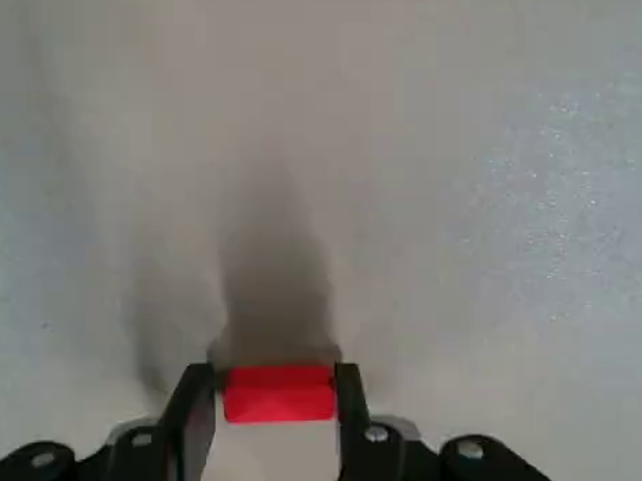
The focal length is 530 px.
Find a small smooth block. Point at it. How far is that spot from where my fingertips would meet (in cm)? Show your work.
Where the fingertips would meet: at (277, 389), depth: about 15.6 cm
Small smooth block: at (278, 395), depth: about 15.1 cm
Forward = object depth - fingertip depth = 15.1 - 15.6 = -0.5 cm
Right of the fingertips: about 0.0 cm
Down from the fingertips: about 0.0 cm
Total distance = sqrt(forward^2 + right^2 + down^2) = sqrt((-0.5)^2 + 0.0^2 + 0.0^2) = 0.5 cm
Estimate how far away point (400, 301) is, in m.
0.157
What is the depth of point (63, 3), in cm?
13.8
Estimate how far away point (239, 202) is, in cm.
15.0
